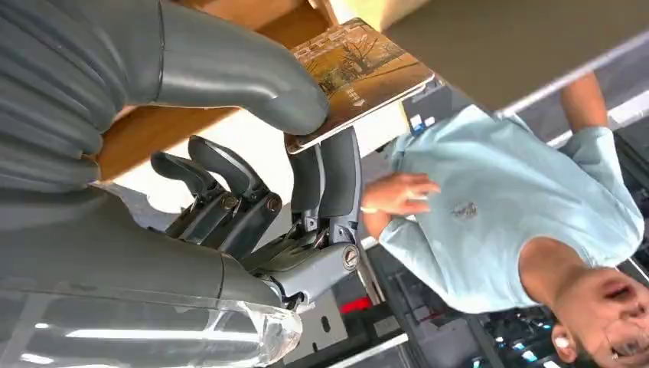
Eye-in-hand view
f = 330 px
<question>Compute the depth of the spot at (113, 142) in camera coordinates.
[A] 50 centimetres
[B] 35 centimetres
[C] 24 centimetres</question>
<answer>[C] 24 centimetres</answer>
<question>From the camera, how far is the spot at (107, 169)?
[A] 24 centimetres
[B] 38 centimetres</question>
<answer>[A] 24 centimetres</answer>
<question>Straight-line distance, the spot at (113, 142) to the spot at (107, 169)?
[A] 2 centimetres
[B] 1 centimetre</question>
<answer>[A] 2 centimetres</answer>
